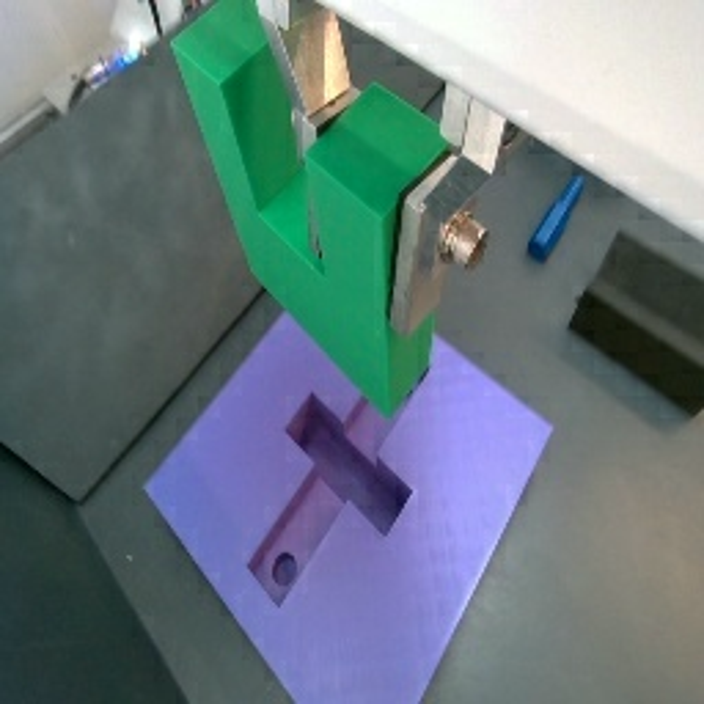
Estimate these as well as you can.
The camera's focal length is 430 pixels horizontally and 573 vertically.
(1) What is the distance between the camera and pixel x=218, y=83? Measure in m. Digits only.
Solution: 0.145
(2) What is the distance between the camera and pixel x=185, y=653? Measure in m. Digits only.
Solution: 0.339
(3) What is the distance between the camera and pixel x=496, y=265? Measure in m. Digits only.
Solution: 0.469
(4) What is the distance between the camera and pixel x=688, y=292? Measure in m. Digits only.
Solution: 0.402
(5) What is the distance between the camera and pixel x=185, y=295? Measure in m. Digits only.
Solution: 0.433
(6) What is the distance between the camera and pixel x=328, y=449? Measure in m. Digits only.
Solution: 0.386
